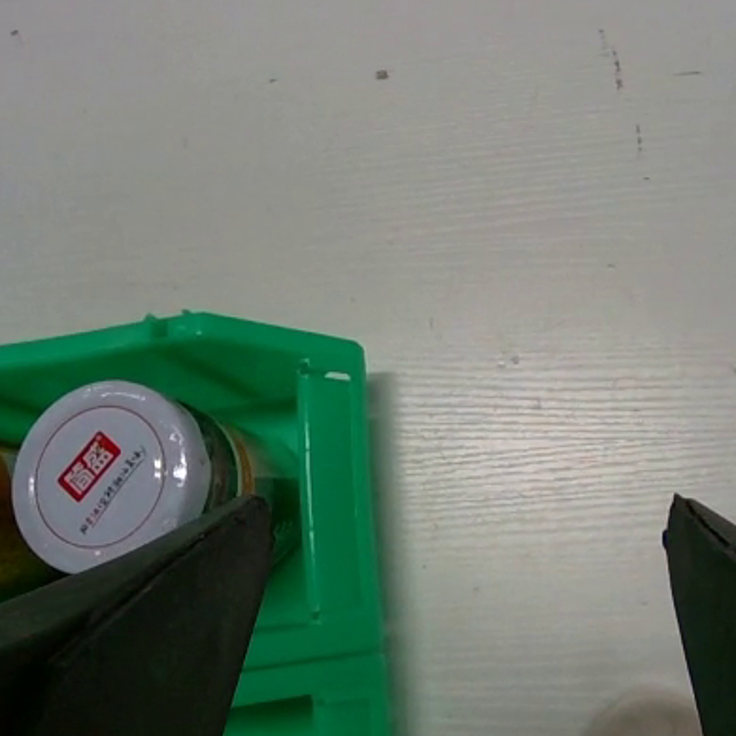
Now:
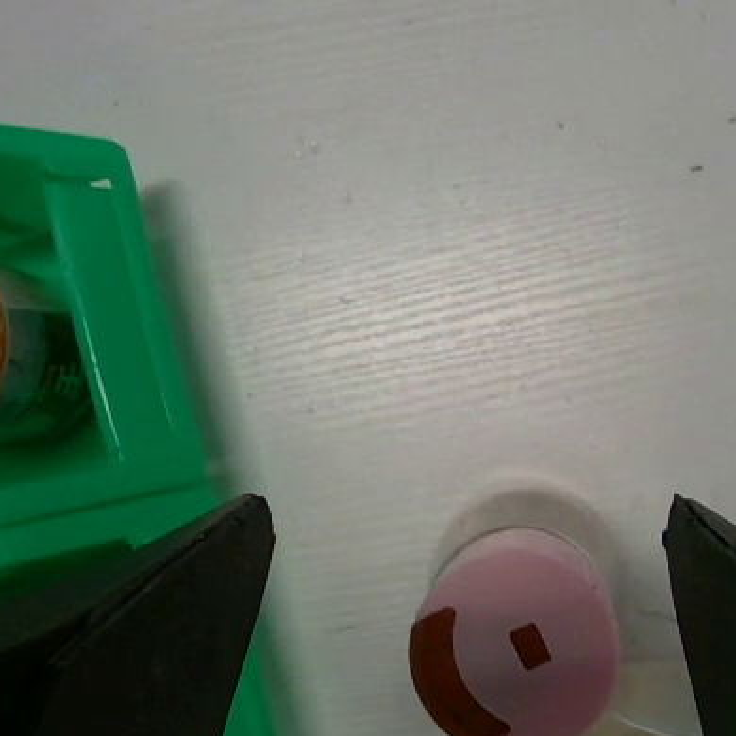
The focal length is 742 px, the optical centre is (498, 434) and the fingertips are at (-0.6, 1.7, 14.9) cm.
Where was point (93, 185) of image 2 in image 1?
[337, 378]
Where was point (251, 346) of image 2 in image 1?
[433, 523]
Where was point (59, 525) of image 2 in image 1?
[264, 677]
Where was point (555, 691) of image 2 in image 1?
out of view
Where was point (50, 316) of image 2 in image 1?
[278, 481]
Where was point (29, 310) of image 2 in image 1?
[267, 477]
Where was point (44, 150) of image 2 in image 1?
[308, 348]
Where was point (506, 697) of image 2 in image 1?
out of view
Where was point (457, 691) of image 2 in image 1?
out of view
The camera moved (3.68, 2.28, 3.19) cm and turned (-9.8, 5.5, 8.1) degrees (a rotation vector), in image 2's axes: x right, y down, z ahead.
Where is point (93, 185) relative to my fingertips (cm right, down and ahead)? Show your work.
In image 1: (337, 378)
Lens distortion: small
Corrected for the turn = (337, 378) rotated by (9.8, -5.5, -8.1) degrees = (239, 275)
Parallax in x = 239 - 93 = 146 px
Pixels from centre = 239 - 498 = -259 px
Depth = (focal length * move right - pixels from centre * move ahead) / parallax = (742 * 3.68 - (-259) * 3.19) / 146 = (2730.56 - (-826.21)) / 146 = 3556.77 / 146 = 24.4 cm
Right of the camera ~ -13.5 cm
Down from the camera ~ -8.3 cm
From the fingertips = (right, down, depth) - fingertips = (-13.5, -8.3, 24.4) - (-0.6, 1.7, 14.9) = (-12.9, -10.0, 9.5) cm
Between the fingers? no
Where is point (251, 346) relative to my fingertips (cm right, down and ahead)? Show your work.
In image 1: (433, 523)
Lens distortion: small
Corrected for the turn = (433, 523) rotated by (9.8, -5.5, -8.1) degrees = (366, 410)
Parallax in x = 366 - 251 = 115 px
Pixels from centre = 366 - 498 = -132 px
Depth = (focal length * move right - pixels from centre * move ahead) / parallax = (742 * 3.68 - (-132) * 3.19) / 115 = (2730.56 - (-421.08)) / 115 = 3151.64 / 115 = 27.4 cm
Right of the camera = (x - centre x) * depth / focal length = (251 - 498) * 27.4 / 742 = -9.1 cm
Down from the camera = (y - centre y) * depth / focal length = (346 - 434) * 27.4 / 742 = -3.2 cm
From the fingertips = (right, down, depth) - fingertips = (-9.1, -3.2, 27.4) - (-0.6, 1.7, 14.9) = (-8.5, -4.9, 12.5) cm
Between the fingers? no
